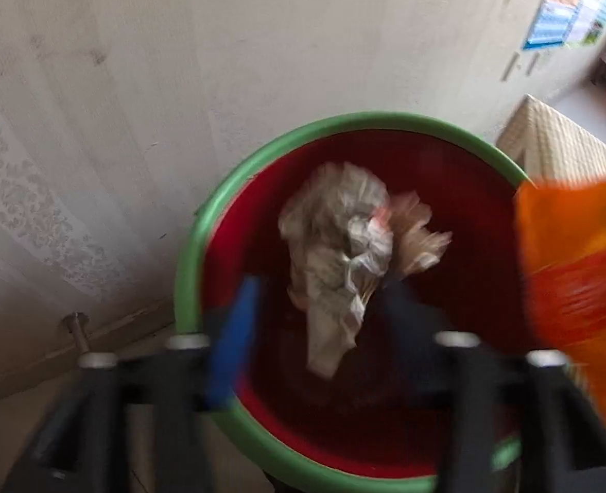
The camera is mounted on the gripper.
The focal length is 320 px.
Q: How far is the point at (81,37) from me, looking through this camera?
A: Roughly 5.8 in.
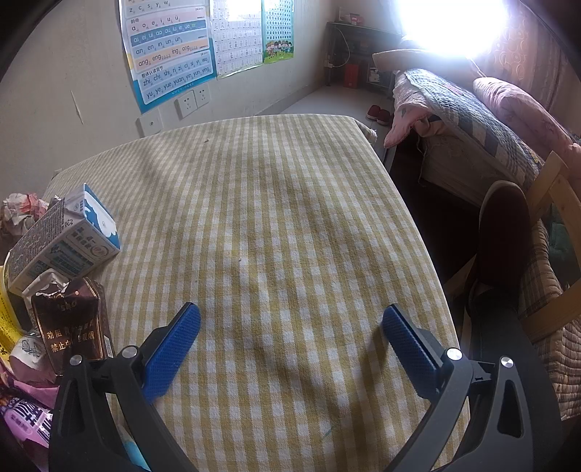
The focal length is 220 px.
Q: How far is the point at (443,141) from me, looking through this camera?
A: Roughly 11.4 in.
